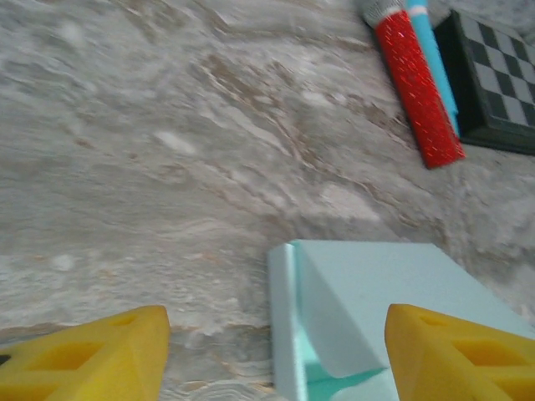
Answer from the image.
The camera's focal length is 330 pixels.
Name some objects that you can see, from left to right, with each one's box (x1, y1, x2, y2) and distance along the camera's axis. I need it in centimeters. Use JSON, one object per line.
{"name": "light blue box", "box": [268, 241, 535, 401], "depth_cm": 19.4}
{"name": "red glitter microphone", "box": [362, 0, 465, 169], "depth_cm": 35.7}
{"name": "blue marker", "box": [406, 0, 459, 136], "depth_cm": 38.9}
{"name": "black checkered chess box", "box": [435, 11, 535, 155], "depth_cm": 43.5}

